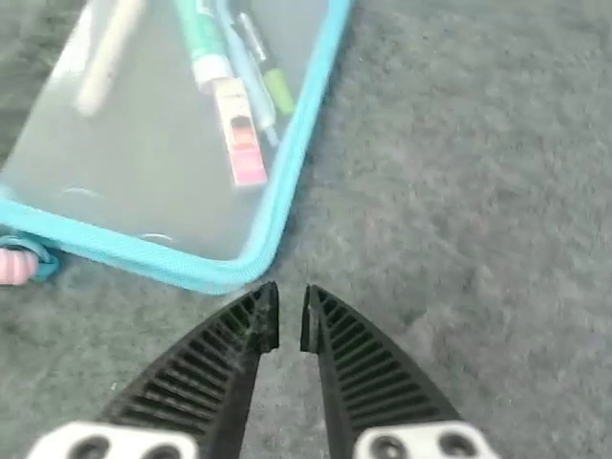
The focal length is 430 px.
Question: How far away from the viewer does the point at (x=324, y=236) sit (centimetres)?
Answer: Maybe 23.5 cm.

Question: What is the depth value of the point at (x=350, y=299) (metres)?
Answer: 0.230 m or so.

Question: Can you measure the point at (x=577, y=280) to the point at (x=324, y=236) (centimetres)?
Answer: Around 16.0 cm, point to point.

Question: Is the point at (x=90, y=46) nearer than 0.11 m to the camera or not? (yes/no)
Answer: no

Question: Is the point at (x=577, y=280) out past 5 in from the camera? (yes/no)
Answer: yes

